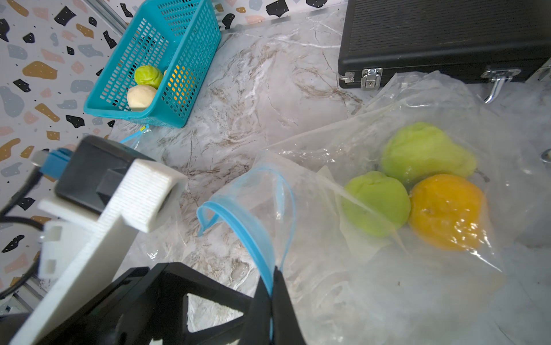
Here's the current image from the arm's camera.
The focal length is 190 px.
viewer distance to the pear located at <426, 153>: 22.8cm.
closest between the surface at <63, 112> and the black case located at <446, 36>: The black case located at <446, 36>.
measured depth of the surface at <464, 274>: 22.0cm.
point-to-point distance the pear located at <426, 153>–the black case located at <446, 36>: 15.1cm.
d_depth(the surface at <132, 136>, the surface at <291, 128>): 15.3cm.
